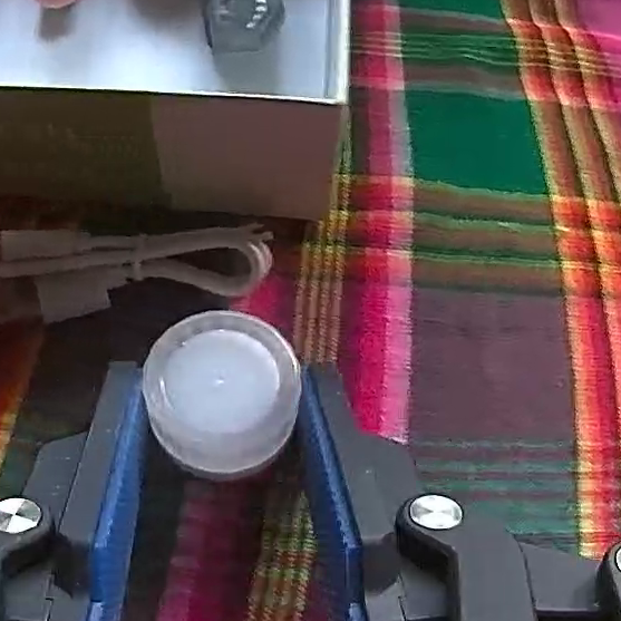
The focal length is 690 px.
gripper opening for the white cap at (222, 381): 2.6 cm
front-most of the box at (105, 100), the white cap at (222, 381): The white cap
